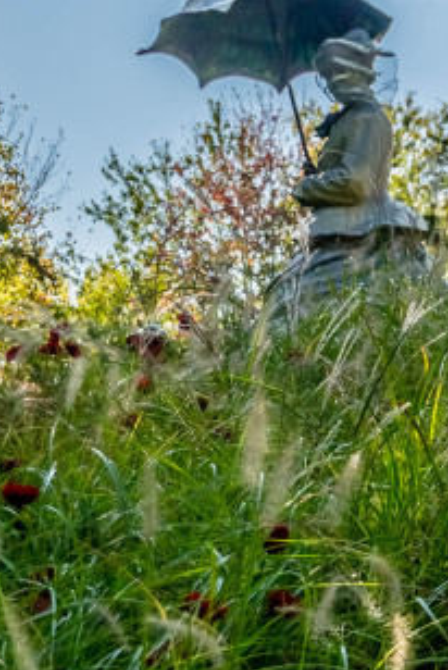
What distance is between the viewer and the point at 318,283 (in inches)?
245

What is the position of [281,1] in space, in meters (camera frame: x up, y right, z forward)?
(2.76, 0.49, 9.37)

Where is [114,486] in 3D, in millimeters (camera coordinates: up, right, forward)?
(-389, -280, 2846)

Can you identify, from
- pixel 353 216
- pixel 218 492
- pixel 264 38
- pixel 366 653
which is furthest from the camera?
pixel 264 38

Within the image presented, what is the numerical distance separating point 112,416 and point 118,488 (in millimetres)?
713

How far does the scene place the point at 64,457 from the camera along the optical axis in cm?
325

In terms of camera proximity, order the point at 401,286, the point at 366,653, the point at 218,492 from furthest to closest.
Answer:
the point at 401,286
the point at 218,492
the point at 366,653

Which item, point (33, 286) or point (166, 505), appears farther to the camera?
point (33, 286)

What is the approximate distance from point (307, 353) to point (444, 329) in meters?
0.48

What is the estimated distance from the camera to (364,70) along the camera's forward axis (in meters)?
7.53

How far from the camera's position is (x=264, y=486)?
2542 millimetres

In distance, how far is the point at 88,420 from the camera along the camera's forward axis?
145 inches

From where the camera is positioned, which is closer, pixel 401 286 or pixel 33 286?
pixel 401 286

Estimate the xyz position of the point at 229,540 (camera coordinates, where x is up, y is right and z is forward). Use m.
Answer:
(-0.45, 0.01, 2.37)

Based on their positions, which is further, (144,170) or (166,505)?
(144,170)

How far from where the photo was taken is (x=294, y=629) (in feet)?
7.03

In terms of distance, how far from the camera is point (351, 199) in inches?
284

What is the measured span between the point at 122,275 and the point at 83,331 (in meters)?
14.1

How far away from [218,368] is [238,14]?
654 centimetres

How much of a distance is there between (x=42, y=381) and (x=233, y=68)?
594 centimetres

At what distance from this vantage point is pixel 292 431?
3038mm

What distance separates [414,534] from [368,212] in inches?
198

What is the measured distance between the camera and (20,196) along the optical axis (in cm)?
2139
